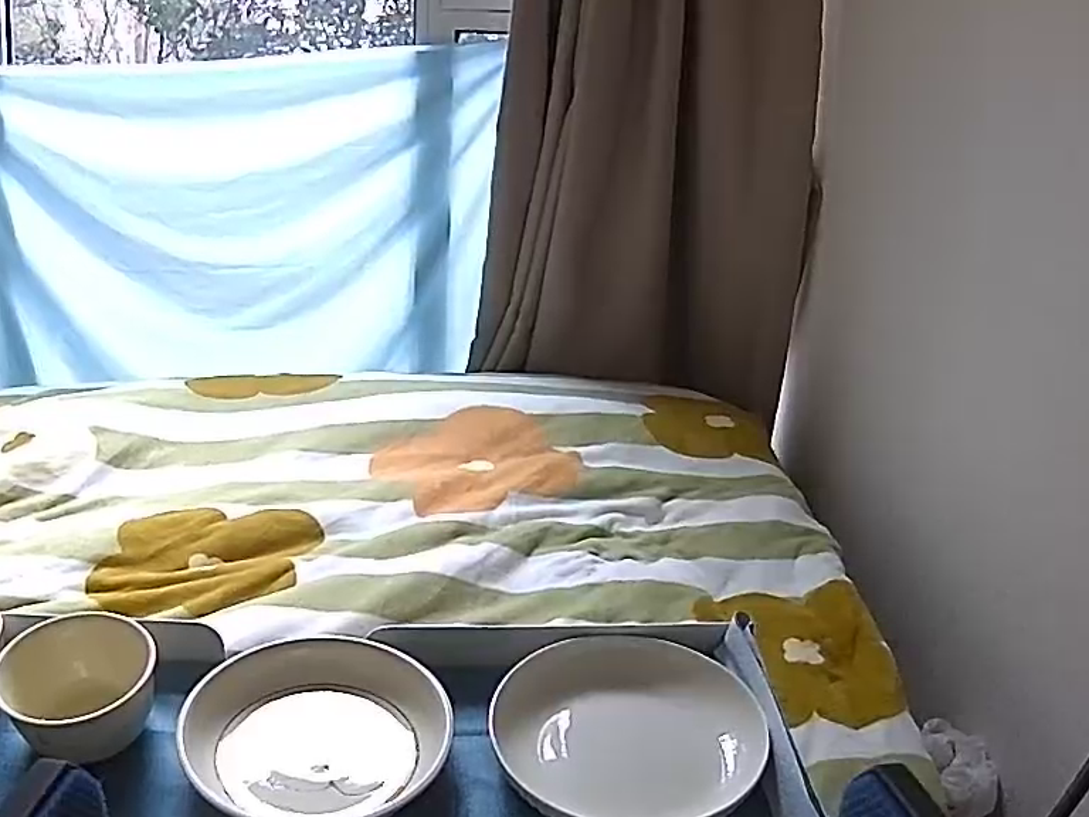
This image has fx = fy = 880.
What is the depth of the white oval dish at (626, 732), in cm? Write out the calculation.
Real size ≈ 17.8 cm
Edge pixels: (491, 737), (769, 737)
Apparent size = 769 − 491 = 278 px
Distance from the camera = focal length × real size / apparent size = 880 × 17.8 / 278 = 56.3 cm
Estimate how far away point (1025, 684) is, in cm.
81.3
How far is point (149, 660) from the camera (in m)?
0.54
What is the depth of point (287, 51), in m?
1.52
